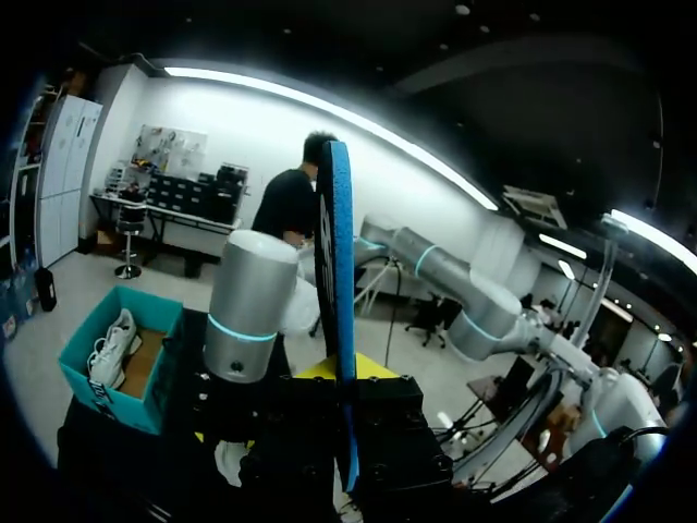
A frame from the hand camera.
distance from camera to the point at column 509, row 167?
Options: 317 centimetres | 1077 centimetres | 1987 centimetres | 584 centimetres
317 centimetres
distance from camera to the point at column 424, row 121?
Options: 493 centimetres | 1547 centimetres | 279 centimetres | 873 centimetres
279 centimetres
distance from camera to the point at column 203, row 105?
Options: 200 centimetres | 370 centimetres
200 centimetres
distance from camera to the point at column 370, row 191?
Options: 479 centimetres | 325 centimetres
325 centimetres
